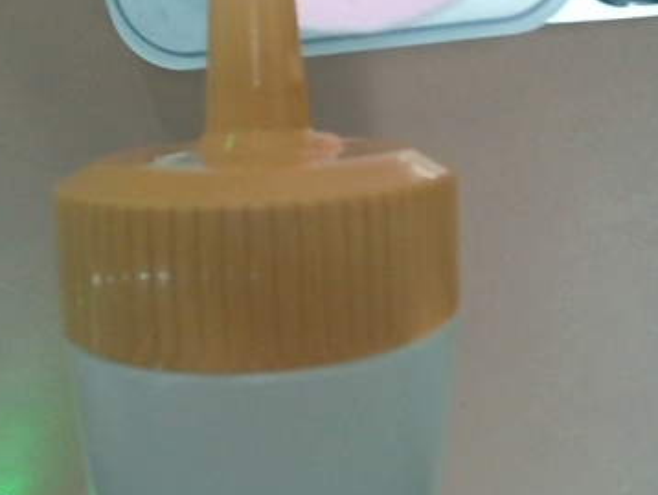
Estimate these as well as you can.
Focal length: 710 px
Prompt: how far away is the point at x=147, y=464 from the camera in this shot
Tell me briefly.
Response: About 79 mm from the camera.

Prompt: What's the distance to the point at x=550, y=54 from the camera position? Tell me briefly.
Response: I'd say 254 mm.

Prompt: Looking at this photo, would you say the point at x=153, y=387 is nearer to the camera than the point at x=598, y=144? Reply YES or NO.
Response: YES

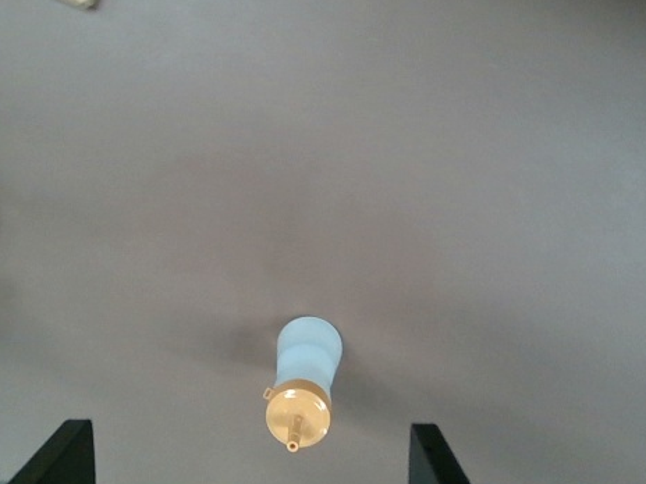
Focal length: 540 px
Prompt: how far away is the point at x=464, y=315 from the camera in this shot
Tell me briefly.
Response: About 580 mm from the camera.

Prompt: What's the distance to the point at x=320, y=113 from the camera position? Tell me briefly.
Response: I'd say 544 mm.

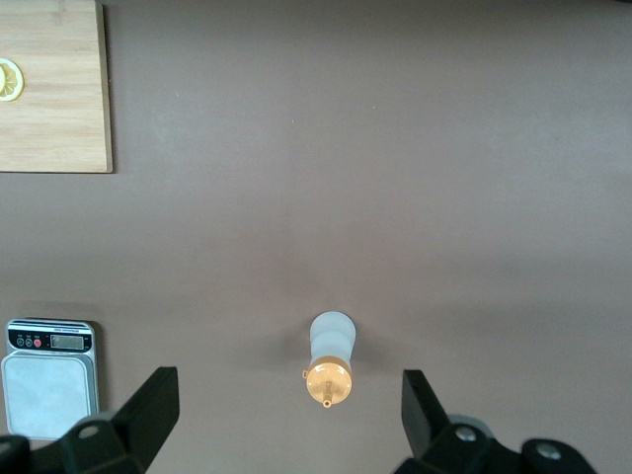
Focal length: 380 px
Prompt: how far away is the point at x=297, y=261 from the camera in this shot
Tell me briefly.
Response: About 585 mm from the camera.

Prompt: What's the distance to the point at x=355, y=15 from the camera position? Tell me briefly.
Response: I'd say 526 mm.

